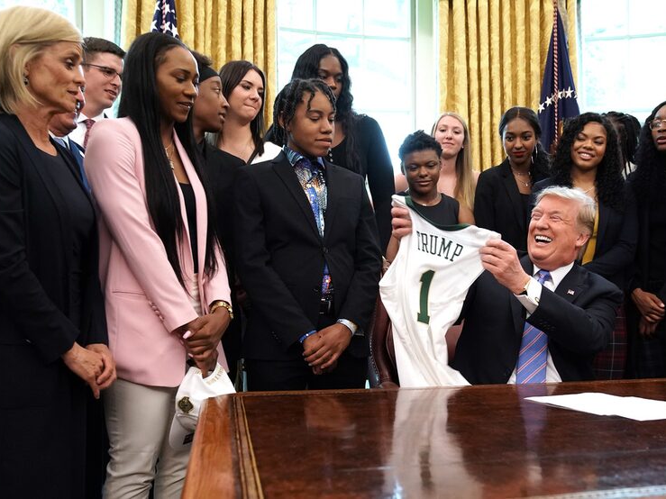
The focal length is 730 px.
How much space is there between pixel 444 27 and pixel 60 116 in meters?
5.16

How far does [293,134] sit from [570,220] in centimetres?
109

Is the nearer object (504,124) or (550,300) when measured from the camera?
(550,300)

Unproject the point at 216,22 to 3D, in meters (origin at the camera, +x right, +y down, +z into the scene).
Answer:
(-0.94, -1.83, 5.92)

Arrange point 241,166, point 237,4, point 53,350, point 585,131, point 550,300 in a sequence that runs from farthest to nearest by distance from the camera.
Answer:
point 237,4
point 585,131
point 241,166
point 550,300
point 53,350

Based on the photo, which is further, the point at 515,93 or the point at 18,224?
the point at 515,93

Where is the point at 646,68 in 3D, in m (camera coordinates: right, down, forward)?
(3.13, -1.81, 7.31)

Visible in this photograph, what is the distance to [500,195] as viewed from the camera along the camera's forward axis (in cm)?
383

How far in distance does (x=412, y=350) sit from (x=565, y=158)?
5.36 ft

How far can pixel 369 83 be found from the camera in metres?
7.23

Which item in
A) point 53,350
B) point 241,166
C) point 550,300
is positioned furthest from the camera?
point 241,166

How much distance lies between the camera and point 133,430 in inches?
84.2

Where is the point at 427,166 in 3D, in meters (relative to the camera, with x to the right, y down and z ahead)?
(0.48, -0.42, 3.69)

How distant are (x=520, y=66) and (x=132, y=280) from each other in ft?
18.1

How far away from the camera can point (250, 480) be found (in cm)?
103

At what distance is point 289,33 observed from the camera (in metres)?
6.82

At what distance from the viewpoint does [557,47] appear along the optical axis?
240 inches

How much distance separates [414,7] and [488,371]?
18.3 ft

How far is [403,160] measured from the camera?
3839 millimetres

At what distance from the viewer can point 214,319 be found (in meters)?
2.31

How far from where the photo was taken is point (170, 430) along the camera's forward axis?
2103 mm

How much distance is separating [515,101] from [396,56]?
1274 mm

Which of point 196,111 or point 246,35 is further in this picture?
point 246,35
